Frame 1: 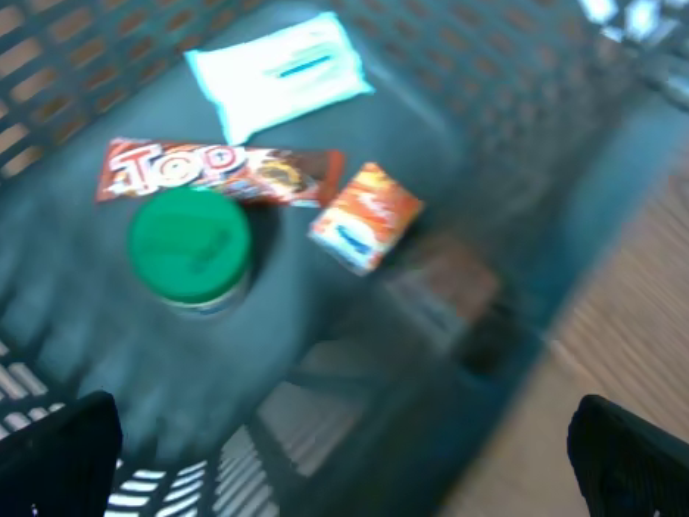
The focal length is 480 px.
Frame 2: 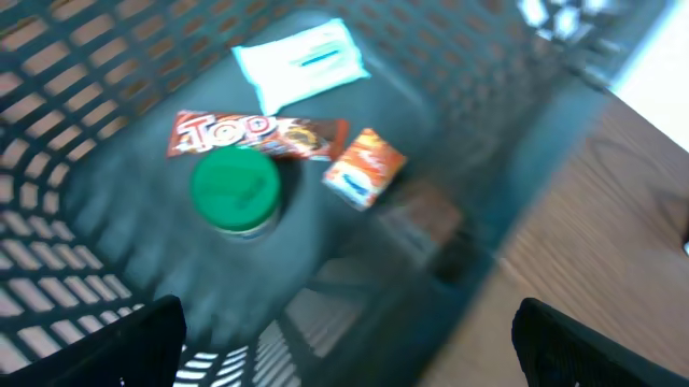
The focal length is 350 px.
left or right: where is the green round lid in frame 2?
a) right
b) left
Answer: b)
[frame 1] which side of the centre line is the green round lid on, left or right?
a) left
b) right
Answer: a)
